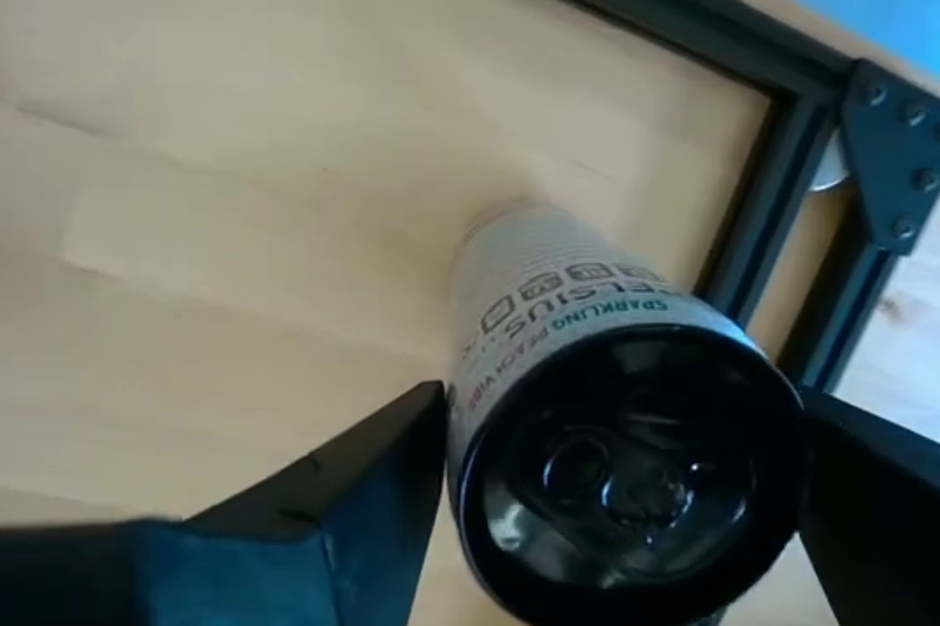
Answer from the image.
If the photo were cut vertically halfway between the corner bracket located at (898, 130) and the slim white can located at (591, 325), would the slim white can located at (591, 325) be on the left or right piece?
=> Left
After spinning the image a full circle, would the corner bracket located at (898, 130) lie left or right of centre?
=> Right
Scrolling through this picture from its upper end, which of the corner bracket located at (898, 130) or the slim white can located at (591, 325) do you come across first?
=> The corner bracket
